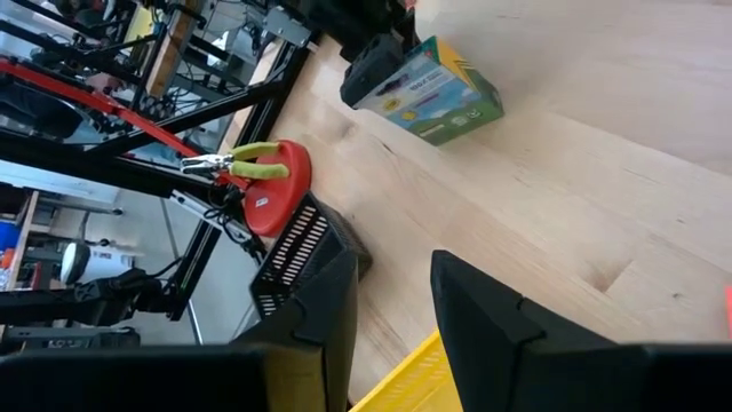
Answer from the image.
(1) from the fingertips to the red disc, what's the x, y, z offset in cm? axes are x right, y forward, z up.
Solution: (-14.1, 42.1, 3.0)
